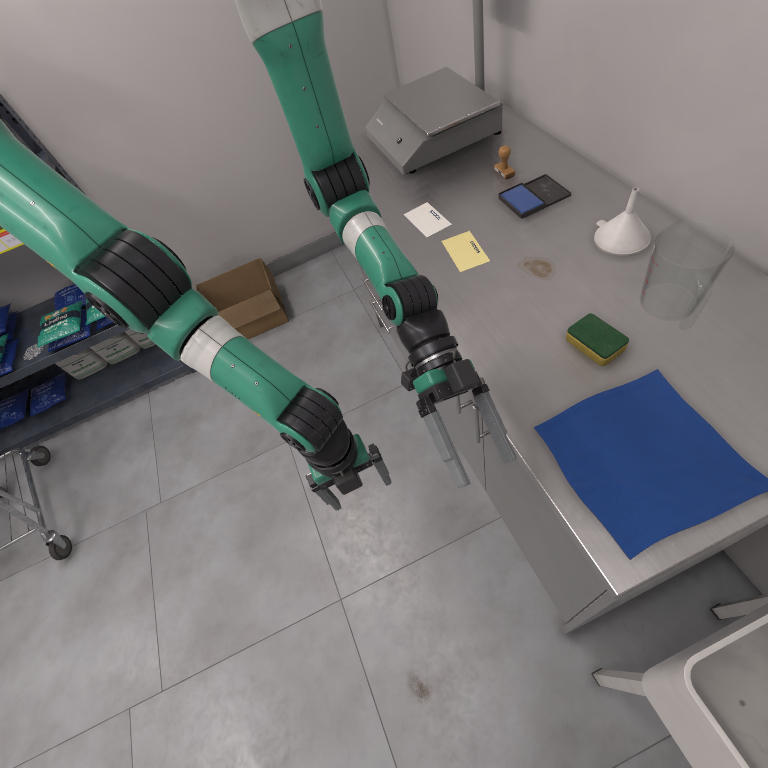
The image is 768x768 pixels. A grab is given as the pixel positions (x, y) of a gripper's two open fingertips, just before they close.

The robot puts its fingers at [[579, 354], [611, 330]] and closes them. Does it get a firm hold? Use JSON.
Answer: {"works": true}

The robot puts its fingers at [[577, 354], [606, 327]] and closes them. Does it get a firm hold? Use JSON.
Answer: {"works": true}

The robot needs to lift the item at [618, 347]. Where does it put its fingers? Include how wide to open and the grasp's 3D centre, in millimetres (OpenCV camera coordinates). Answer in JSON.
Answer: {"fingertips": [[588, 362], [630, 344]], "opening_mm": 88, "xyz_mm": [429, -57, 843]}

